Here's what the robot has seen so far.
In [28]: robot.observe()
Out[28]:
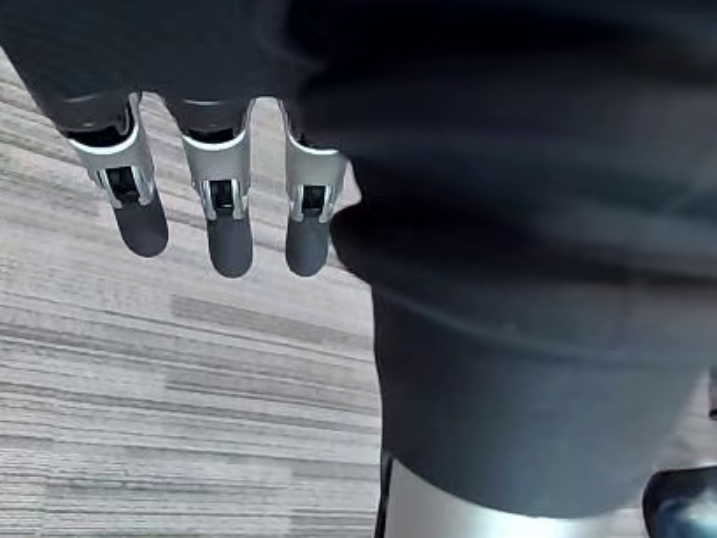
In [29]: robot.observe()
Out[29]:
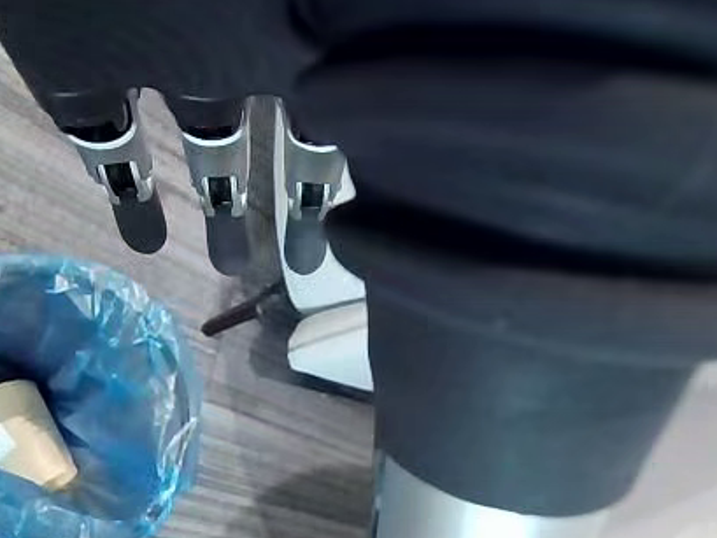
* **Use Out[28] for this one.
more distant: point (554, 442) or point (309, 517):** point (309, 517)
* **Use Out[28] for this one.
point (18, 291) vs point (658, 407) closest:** point (658, 407)
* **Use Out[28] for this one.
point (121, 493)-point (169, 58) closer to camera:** point (169, 58)
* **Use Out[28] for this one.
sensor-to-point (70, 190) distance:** 23 inches
